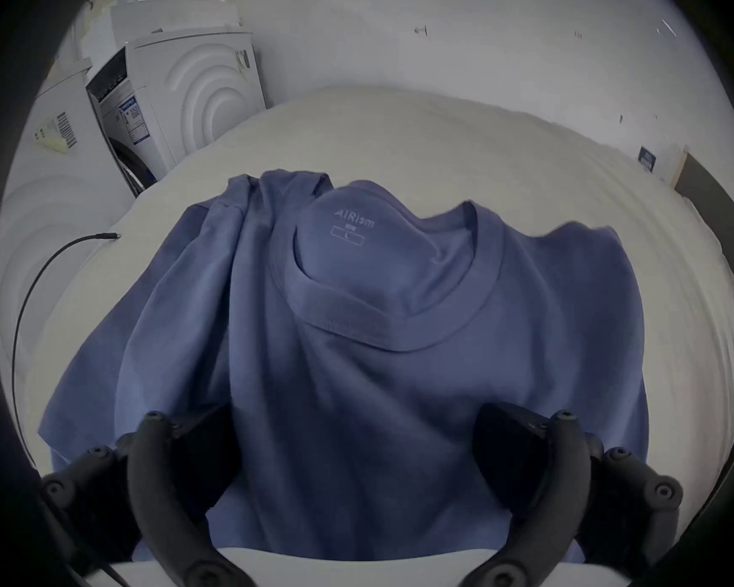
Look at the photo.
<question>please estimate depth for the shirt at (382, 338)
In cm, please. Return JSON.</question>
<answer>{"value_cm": 14}</answer>
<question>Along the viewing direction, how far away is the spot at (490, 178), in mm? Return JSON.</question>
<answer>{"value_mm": 205}</answer>
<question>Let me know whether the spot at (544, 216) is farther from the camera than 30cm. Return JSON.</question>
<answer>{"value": false}</answer>
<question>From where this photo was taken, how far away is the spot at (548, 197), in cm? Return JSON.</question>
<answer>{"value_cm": 19}</answer>
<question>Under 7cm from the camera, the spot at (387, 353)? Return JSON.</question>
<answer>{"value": false}</answer>
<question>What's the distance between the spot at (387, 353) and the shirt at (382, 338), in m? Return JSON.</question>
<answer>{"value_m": 0.01}</answer>
